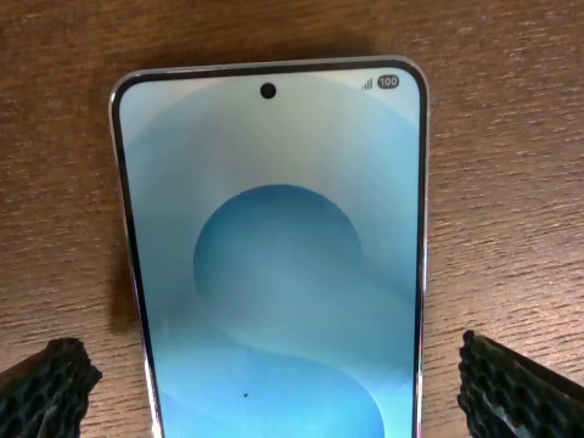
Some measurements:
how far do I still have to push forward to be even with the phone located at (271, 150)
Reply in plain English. Approx. 0.016 m.
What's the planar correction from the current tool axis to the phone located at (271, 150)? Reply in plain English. It's 0.001 m to the left and 0.047 m up.
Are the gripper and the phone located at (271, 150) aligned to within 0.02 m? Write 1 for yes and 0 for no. 0
